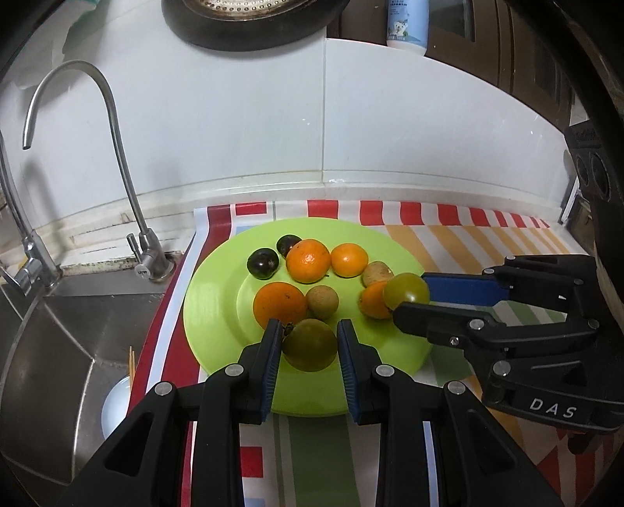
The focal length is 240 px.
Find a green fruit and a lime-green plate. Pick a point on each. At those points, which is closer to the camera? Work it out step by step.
Green fruit: at (309, 344), depth ≈ 11.0 cm
Lime-green plate: at (218, 312), depth ≈ 18.5 cm
Compare the depths: 11.0 < 18.5
Closer: green fruit
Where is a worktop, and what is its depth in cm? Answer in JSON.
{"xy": [487, 249], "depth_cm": 27.9}
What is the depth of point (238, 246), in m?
0.246
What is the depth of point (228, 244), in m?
0.244
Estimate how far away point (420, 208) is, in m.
0.330
